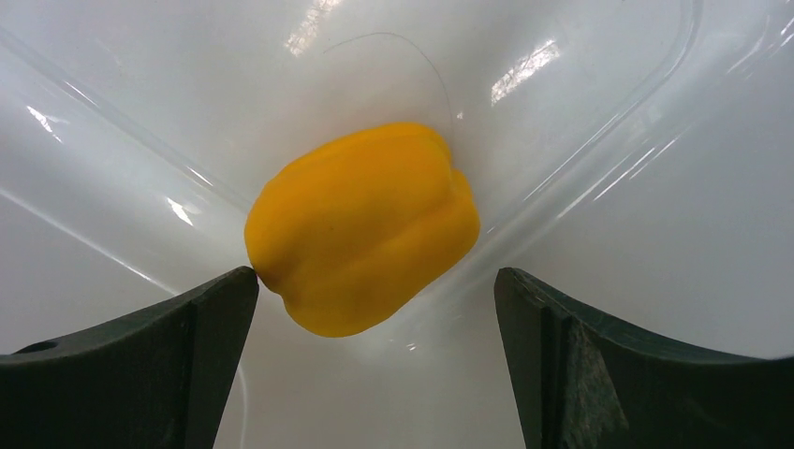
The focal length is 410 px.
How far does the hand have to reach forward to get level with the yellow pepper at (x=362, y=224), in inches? Around 0.3 inches
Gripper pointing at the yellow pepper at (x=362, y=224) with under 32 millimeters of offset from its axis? Yes
